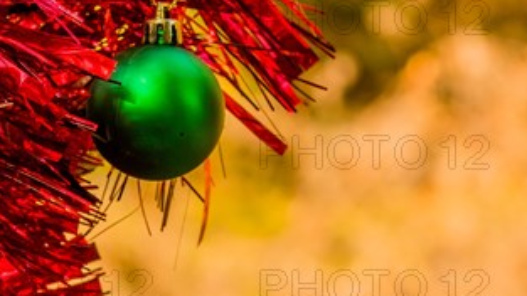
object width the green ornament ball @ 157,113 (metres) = 0.04
